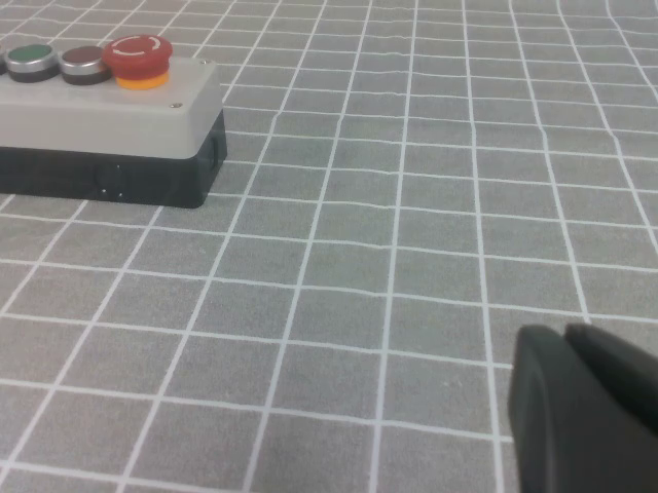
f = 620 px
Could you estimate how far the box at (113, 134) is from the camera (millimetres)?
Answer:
around 360 millimetres
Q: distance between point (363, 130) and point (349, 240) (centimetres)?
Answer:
around 12.7 centimetres
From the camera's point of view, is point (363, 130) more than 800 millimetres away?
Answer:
no
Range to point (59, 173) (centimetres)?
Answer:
around 38.4 centimetres
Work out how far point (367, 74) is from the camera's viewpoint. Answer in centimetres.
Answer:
around 52.2 centimetres
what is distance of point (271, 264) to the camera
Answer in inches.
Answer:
around 13.4 inches
